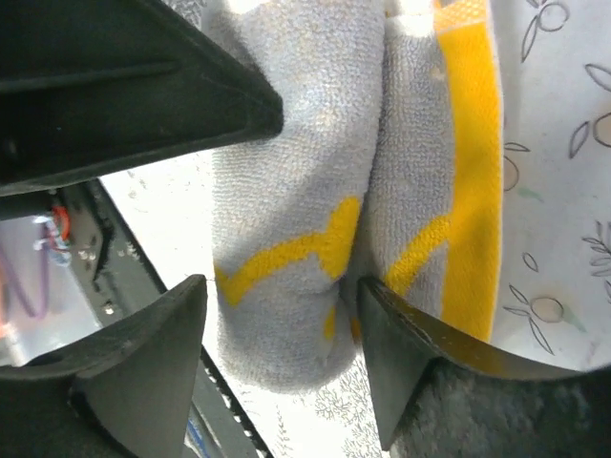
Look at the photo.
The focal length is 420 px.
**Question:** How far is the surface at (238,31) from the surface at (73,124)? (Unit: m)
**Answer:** ~0.058 meters

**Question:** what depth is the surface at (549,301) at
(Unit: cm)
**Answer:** ~12.5 centimeters

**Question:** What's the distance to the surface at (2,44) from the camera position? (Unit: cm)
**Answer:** ~9.3 centimeters

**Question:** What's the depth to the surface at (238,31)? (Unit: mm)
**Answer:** ~130 millimeters

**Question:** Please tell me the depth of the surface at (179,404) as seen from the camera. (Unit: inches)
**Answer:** ~4.2 inches

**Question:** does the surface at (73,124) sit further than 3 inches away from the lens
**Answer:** Yes

